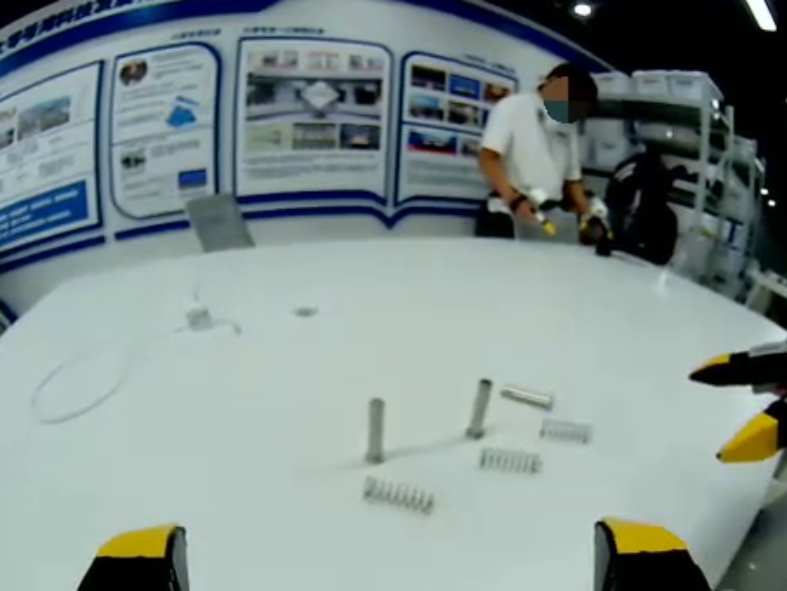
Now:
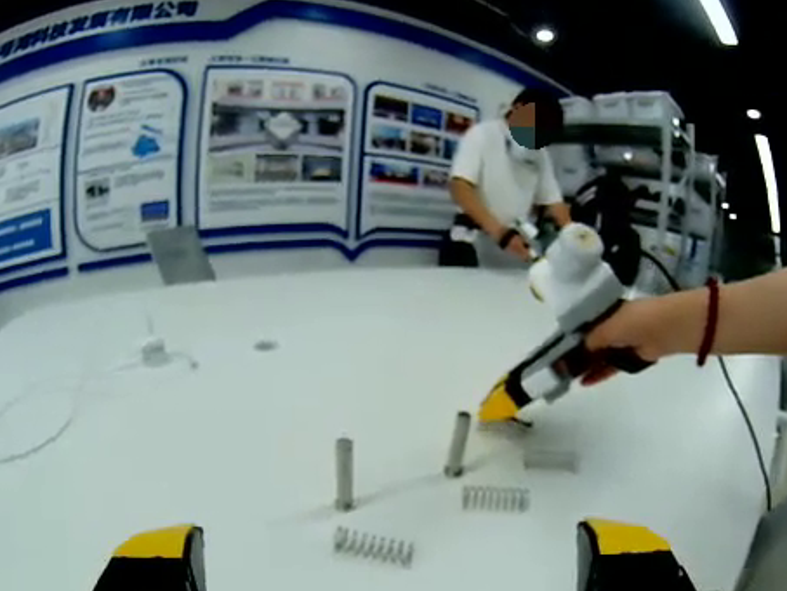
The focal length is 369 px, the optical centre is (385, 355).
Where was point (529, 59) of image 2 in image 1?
[568, 33]
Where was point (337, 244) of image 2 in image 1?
[376, 211]
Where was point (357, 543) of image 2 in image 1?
[384, 491]
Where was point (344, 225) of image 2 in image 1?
[383, 192]
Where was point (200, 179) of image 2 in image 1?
[237, 149]
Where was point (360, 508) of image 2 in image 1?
[388, 461]
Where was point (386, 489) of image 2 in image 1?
[413, 445]
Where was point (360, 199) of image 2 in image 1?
[398, 167]
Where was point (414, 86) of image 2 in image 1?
[452, 56]
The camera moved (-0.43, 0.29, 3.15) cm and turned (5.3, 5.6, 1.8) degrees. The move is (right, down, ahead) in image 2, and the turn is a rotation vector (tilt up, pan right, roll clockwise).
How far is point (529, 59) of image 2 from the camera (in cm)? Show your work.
Same point in image 1: (568, 33)
Lens distortion: too large to triangulate
Depth by eye: about 235.1 cm
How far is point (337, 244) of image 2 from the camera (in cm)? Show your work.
Same point in image 1: (376, 211)
Lens distortion: small
Corrected for the turn = (376, 211) rotated by (-5.3, -5.6, -1.8) degrees = (337, 249)
Parallax in y = 249 - 244 = 5 px, too small to triangulate
Depth by eye: about 229.4 cm
